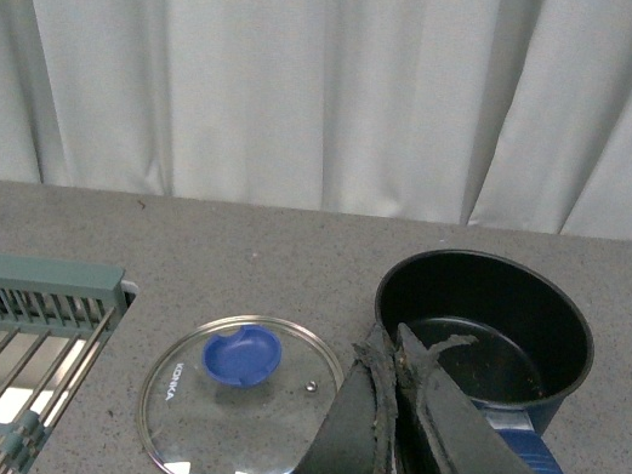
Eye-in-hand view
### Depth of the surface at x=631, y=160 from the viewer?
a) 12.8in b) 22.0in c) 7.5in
b) 22.0in

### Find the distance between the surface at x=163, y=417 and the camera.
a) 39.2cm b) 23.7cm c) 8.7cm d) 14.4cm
a) 39.2cm

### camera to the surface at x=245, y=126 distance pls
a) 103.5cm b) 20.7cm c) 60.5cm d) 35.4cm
c) 60.5cm

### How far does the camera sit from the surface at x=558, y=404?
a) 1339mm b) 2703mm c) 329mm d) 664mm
c) 329mm

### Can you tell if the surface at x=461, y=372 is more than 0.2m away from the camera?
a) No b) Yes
b) Yes

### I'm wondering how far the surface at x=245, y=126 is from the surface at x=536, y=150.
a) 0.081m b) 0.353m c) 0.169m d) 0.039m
b) 0.353m

